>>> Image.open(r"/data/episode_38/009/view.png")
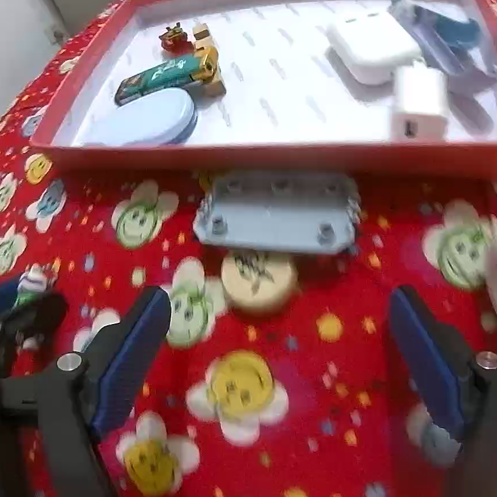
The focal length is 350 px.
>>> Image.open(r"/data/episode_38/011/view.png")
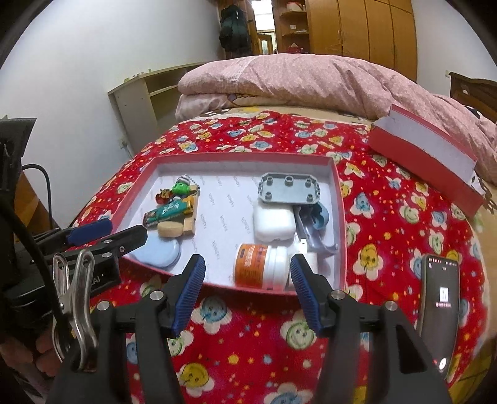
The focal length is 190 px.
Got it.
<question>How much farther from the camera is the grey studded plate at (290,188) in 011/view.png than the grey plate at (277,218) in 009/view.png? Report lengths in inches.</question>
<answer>2.7 inches.</answer>
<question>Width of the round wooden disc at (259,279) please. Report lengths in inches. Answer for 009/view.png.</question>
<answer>1.2 inches.</answer>
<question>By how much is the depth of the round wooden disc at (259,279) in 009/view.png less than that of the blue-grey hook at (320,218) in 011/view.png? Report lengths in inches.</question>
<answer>2.2 inches.</answer>
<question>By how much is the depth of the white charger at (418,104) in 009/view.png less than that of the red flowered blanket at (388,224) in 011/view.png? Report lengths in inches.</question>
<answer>1.9 inches.</answer>
